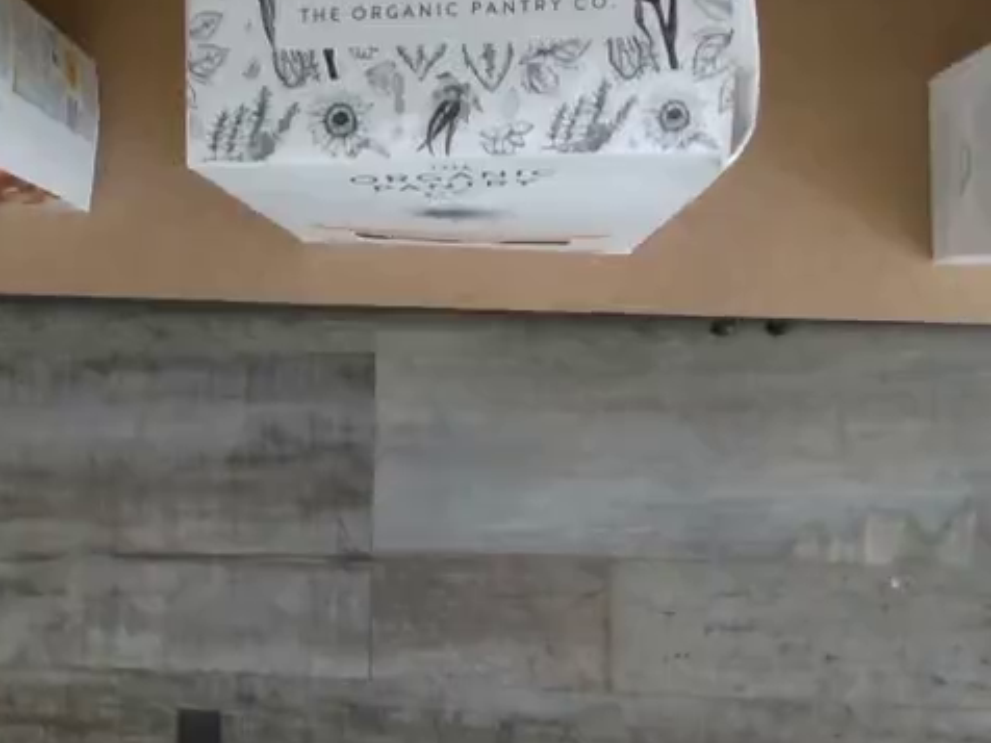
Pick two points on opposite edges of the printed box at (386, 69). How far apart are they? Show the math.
Real size ~ 12.2 cm
Opposite edges: (188, 69), (756, 69)
Size in the image = 756 - 188 = 568 px
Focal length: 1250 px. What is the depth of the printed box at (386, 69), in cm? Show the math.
Distance = focal length * real size / size in the image = 1250 * 12.2 / 568 = 26.8 cm
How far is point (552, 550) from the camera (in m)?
0.513
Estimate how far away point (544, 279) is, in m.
0.446
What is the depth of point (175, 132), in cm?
46.4
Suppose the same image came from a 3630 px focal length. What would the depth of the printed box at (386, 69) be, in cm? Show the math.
Distance = focal length * real size / size in the image = 3630 * 12.2 / 568 = 78.0 cm
